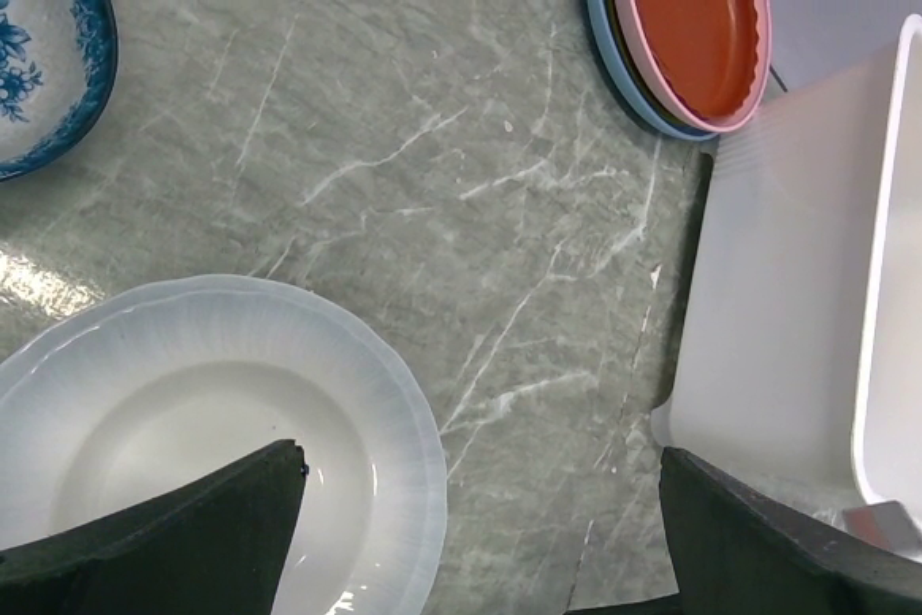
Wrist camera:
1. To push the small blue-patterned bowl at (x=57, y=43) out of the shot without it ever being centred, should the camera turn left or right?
right
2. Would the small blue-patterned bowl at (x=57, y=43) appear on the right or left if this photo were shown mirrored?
right
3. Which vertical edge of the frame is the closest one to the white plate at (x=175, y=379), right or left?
left
